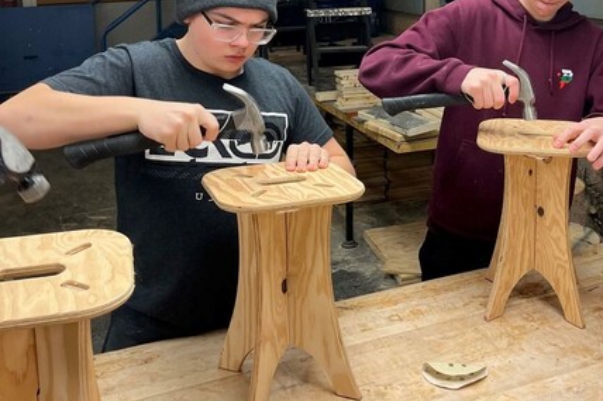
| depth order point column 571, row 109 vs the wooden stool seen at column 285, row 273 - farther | point column 571, row 109 |
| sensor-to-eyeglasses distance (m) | 2.02 |
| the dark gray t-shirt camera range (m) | 2.09 |
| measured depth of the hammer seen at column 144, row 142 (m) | 1.87 |
